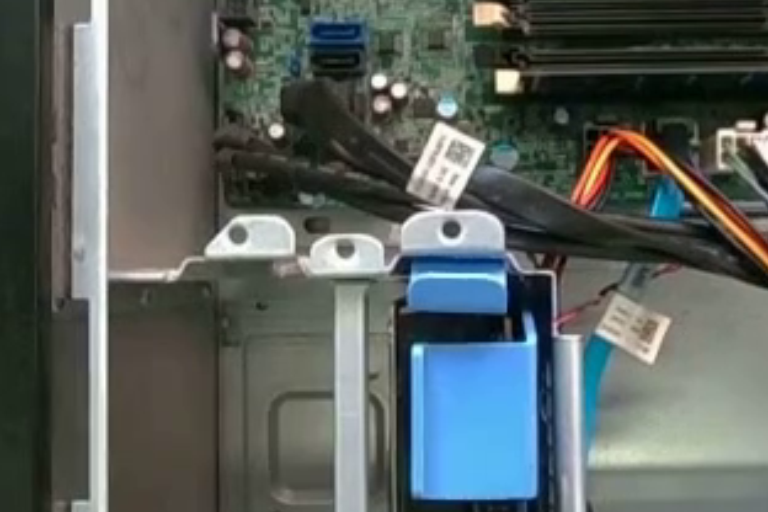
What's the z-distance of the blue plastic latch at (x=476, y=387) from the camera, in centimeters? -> Its depth is about 16.4 centimeters.
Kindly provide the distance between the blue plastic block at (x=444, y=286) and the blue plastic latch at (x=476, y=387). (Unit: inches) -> roughly 0.7 inches
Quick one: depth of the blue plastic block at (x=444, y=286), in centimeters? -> 15.9 centimeters.
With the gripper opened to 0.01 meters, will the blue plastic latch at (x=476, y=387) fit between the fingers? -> No.
